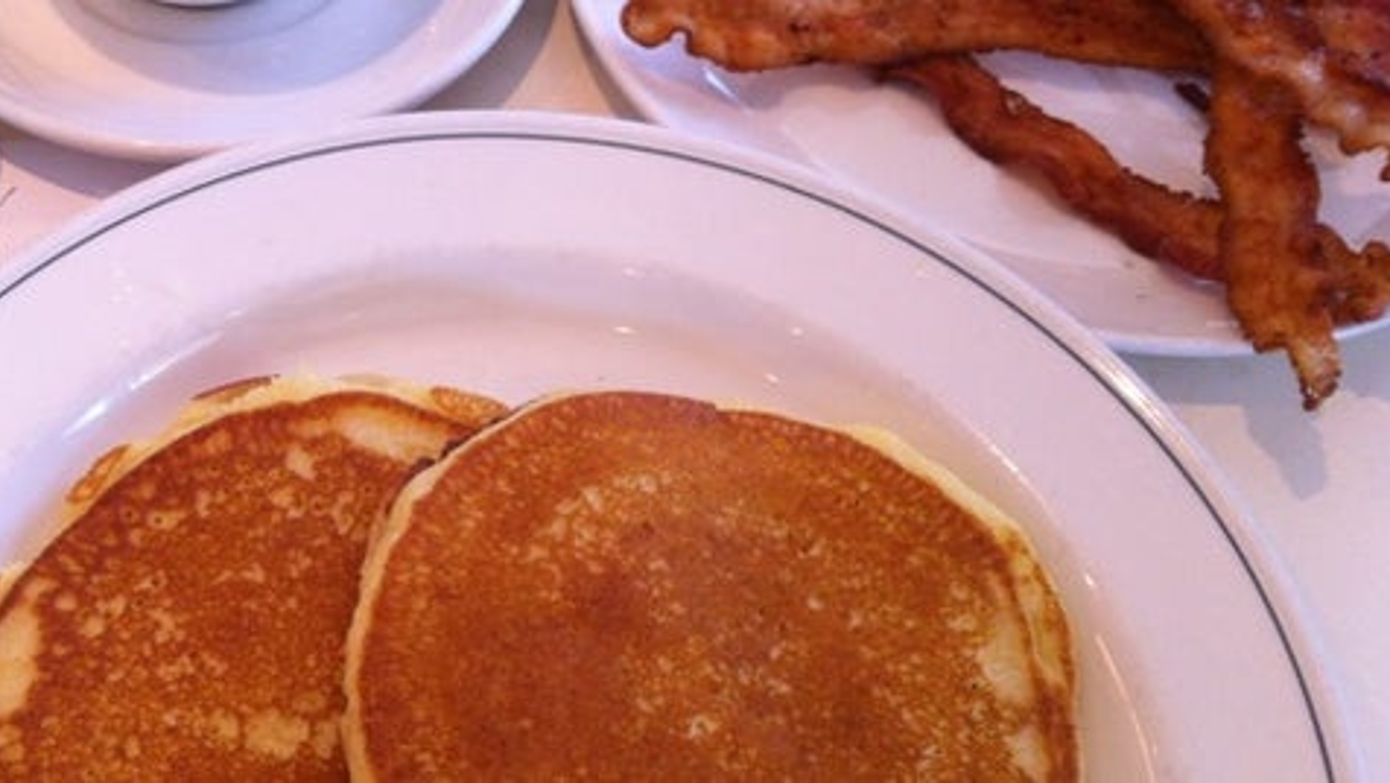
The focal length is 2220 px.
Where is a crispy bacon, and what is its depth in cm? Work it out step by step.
Position in the image: (1271, 226)
Edges: (1233, 65), (1312, 407)
Apparent size = √((1312 - 1233)² + (407 - 65)²) = 351 px
Real size ≈ 7.4 cm
Distance = focal length × real size / apparent size = 2220 × 7.4 / 351 = 46.8 cm
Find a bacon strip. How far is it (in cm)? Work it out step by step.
Position in the image: (1070, 165)
Edges: (903, 62), (1222, 273)
Apparent size = √((1222 - 903)² + (273 - 62)²) = 382 px
Real size ≈ 8.4 cm
Distance = focal length × real size / apparent size = 2220 × 8.4 / 382 = 48.8 cm
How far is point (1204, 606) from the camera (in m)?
0.423
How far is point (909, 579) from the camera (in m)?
0.424
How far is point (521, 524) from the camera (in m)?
0.422
